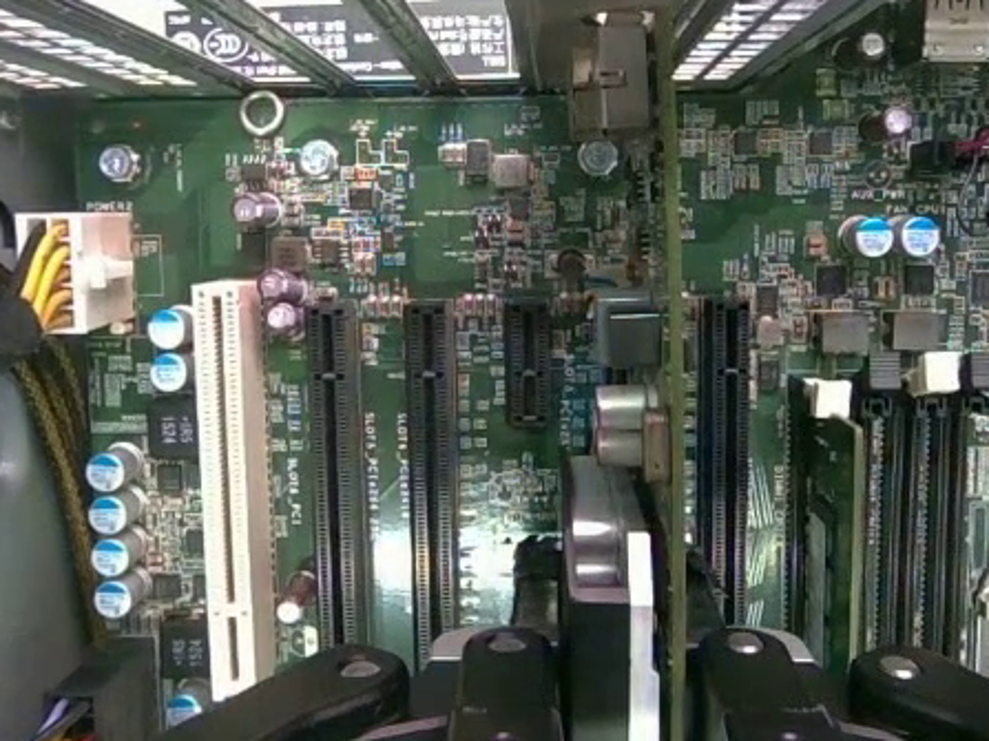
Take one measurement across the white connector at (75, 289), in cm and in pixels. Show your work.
Physical size ≈ 2.2 cm
Edge pixels: (75, 213), (75, 332)
Size in pixels = 332 - 213 = 119 px
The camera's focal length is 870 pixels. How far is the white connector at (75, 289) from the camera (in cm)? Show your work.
Distance from the camera = focal length × physical size / size in pixels = 870 × 2.2 / 119 = 16.1 cm
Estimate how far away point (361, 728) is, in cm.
9.2
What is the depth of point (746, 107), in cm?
18.1
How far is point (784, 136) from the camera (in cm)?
18.1
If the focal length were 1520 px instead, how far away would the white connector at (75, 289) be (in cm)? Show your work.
Distance from the camera = focal length × physical size / size in pixels = 1520 × 2.2 / 119 = 28.1 cm
